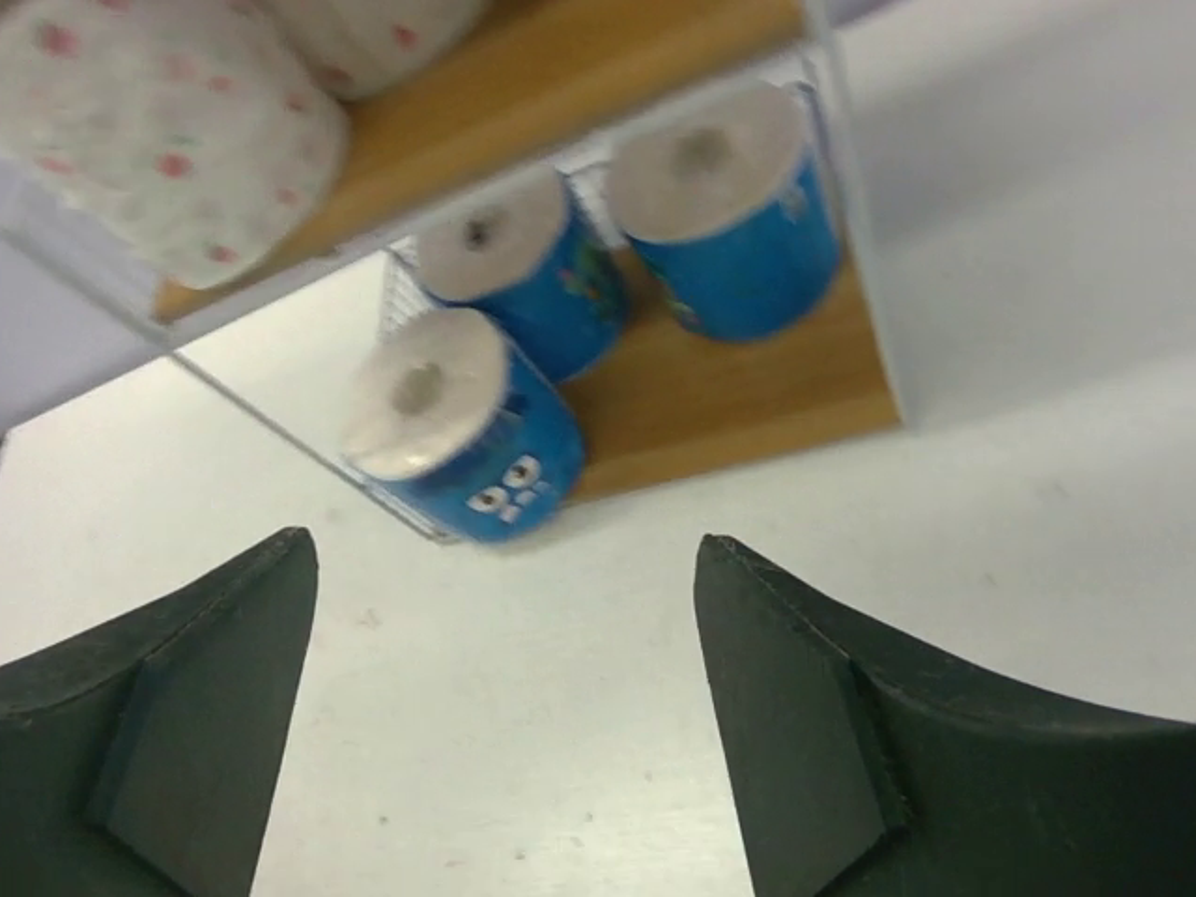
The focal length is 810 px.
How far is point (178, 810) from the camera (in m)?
0.09
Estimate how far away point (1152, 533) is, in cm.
35.5
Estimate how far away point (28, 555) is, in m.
0.79
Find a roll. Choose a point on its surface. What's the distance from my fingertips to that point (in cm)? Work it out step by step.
Where the fingertips would meet: pixel (502, 547), depth ≈ 14.9 cm
Roll: pixel (462, 434), depth ≈ 42.4 cm
Ahead = object depth - fingertip depth = 42.4 - 14.9 = 27.5 cm
Right of the fingertips ≈ -2.6 cm
Down from the fingertips ≈ -2.5 cm
Straight-line distance = √(ahead² + right² + down²) = √(27.5² + (-2.6)² + (-2.5)²) = 27.7 cm
